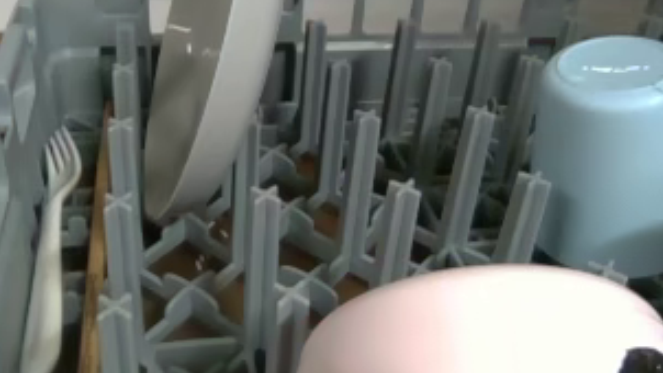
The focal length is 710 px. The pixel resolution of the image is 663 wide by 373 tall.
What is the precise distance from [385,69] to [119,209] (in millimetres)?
252

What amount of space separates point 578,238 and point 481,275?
16.1 cm

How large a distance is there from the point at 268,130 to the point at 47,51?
0.141 m

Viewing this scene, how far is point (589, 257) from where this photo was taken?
1.056ft

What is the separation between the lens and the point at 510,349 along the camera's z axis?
15.7cm

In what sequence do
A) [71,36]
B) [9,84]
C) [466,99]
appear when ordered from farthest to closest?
[466,99]
[71,36]
[9,84]

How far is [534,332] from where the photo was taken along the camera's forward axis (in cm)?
16.1

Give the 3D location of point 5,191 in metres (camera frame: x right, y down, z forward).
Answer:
(-0.133, 0.002, 0.282)

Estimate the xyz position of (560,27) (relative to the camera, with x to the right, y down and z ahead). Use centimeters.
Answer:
(15.8, -11.1, 50.0)

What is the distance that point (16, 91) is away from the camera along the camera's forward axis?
1.041ft

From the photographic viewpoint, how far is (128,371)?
0.220 meters

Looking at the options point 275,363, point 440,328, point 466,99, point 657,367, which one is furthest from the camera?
point 466,99

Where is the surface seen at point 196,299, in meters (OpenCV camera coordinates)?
(-0.060, 0.049, 0.315)

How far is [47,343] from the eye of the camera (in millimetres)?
282

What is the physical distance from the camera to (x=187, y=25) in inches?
15.62

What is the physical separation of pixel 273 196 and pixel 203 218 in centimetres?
12.8

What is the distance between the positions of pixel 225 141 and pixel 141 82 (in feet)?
0.587

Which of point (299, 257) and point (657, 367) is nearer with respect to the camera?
point (657, 367)

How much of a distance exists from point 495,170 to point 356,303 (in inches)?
10.88

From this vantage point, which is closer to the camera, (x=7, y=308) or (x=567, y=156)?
(x=7, y=308)

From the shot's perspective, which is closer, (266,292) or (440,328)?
(440,328)

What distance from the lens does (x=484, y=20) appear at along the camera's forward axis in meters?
0.480

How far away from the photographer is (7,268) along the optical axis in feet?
0.896
